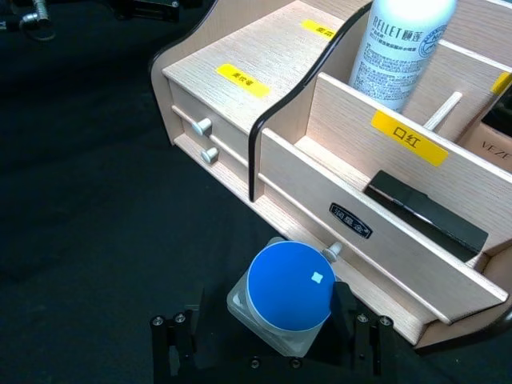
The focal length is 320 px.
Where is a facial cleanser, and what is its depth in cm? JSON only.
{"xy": [400, 56], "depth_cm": 18.1}
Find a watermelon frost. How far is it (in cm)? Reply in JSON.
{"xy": [290, 286], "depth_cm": 18.2}
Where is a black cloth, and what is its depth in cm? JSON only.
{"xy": [81, 200], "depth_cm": 28.2}
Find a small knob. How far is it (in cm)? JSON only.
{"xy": [333, 251], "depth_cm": 22.9}
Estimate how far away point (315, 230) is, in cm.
24.4
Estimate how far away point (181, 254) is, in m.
0.25
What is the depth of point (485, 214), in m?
0.19
